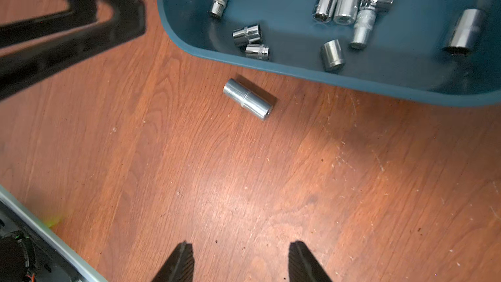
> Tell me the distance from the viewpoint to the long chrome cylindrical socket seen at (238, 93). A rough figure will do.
20 cm
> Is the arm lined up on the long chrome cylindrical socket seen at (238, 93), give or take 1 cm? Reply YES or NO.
NO
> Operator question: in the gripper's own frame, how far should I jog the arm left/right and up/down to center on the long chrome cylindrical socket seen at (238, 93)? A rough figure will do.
left 1 cm, then up 3 cm
